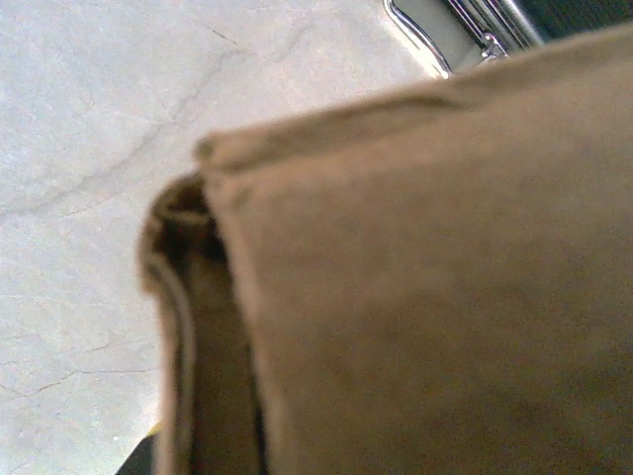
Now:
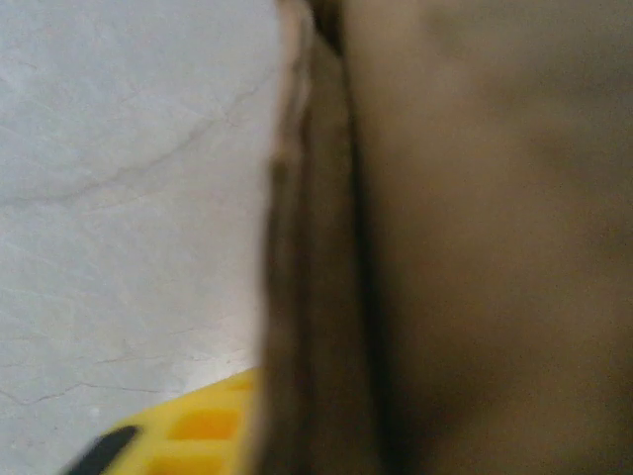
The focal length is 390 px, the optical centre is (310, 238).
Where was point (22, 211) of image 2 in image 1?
[0, 224]
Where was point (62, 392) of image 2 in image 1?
[59, 381]
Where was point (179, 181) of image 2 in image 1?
[139, 182]
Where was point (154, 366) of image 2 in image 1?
[139, 348]
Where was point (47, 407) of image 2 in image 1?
[48, 396]
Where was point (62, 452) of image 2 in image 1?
[67, 434]
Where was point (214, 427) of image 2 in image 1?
moved
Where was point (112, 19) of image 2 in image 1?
[57, 44]
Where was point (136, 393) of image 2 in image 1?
[127, 374]
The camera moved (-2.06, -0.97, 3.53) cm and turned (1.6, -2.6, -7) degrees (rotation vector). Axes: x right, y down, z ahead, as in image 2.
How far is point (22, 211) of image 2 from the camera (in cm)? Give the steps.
In image 1: (0, 224)
Lens distortion: small
Corrected for the turn = (0, 224) rotated by (-1.6, 2.6, 7) degrees = (32, 200)
Parallax in y = 200 - 211 = -11 px
Pixels from centre = 200 - 238 = -38 px
Depth = (focal length * move down - pixels from centre * move ahead) / parallax = (390 * (-0.97) - (-38) * 3.53) / (-11) = (-378.3 - (-134.14)) / (-11) = -244.16 / (-11) = 22.2 cm
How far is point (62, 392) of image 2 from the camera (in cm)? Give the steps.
In image 1: (59, 381)
Lens distortion: small
Corrected for the turn = (59, 381) rotated by (-1.6, 2.6, 7) degrees = (65, 359)
Parallax in y = 359 - 392 = -33 px
Pixels from centre = 359 - 238 = 121 px
Depth = (focal length * move down - pixels from centre * move ahead) / parallax = (390 * (-0.97) - 121 * 3.53) / (-33) = (-378.3 - 427.13) / (-33) = -805.43 / (-33) = 24.4 cm
